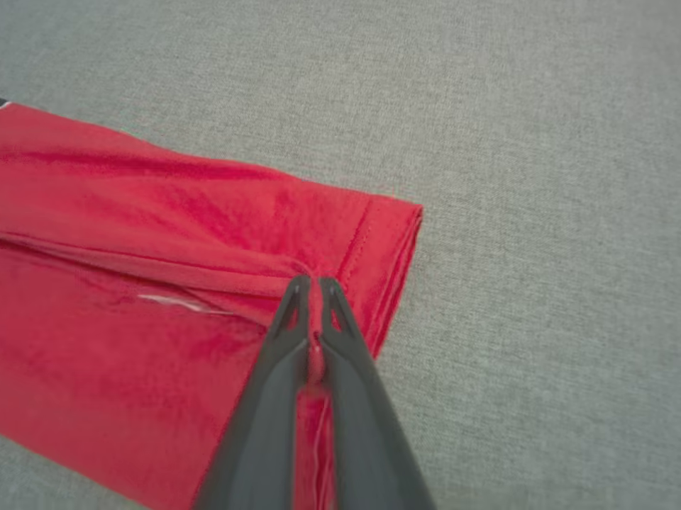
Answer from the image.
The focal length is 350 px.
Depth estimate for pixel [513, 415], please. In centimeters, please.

The depth is 13.3 cm.

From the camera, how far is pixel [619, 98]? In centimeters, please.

I'd estimate 19.5 cm.

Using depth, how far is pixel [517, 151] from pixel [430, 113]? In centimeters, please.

Approximately 4.5 cm.

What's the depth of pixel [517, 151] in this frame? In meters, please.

It's roughly 0.175 m from the lens.

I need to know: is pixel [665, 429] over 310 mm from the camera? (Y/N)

N

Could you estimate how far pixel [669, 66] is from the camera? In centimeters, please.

Roughly 20.9 cm.

